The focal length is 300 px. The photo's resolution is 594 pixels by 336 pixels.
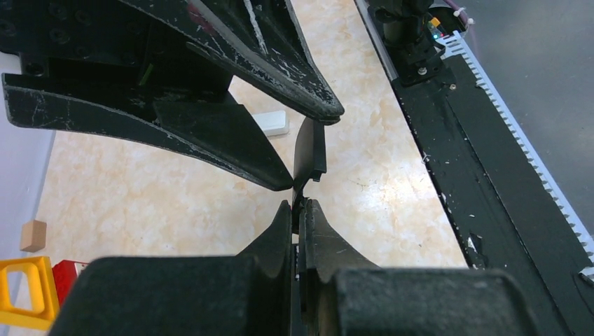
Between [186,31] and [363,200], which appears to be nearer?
[186,31]

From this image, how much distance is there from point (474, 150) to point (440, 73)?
138mm

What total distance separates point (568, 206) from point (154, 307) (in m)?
0.46

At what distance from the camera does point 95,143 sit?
2.042ft

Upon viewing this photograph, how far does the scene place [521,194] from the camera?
1.203 feet

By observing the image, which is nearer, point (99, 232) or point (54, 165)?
point (99, 232)

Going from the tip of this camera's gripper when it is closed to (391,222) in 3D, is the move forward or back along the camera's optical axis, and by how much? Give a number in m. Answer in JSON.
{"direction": "forward", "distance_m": 0.252}

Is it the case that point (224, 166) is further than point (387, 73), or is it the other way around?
point (387, 73)

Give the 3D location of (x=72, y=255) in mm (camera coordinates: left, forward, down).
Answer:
(398, 518, 152)

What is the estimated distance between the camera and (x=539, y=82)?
1.385ft

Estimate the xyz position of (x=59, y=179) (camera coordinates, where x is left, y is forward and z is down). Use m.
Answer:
(0.491, 0.607, 0.023)

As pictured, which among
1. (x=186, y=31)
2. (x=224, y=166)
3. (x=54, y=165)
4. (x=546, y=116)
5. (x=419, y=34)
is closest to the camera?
(x=186, y=31)

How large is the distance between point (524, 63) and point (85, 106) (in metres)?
0.54

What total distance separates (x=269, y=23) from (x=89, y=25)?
7.3cm

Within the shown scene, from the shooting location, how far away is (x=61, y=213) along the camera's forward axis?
0.57 m

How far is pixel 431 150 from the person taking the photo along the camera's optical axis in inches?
16.77

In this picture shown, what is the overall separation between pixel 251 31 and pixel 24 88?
0.293 ft

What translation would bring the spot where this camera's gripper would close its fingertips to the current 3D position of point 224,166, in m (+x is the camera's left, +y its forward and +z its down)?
(0.035, -0.012, -0.020)

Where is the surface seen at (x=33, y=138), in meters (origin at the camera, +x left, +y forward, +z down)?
(0.584, 0.650, -0.063)

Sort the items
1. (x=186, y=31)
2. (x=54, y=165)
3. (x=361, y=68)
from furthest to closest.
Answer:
1. (x=54, y=165)
2. (x=361, y=68)
3. (x=186, y=31)

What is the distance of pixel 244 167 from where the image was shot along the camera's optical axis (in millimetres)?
136

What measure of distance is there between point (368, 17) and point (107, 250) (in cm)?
62.1

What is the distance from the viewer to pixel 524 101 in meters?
0.42

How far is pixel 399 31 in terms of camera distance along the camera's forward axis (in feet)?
1.53

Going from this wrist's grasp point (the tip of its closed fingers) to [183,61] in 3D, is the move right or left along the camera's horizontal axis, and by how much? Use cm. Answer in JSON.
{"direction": "left", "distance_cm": 5.9}

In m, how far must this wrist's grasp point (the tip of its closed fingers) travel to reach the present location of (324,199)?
0.29

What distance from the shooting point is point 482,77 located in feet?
1.47
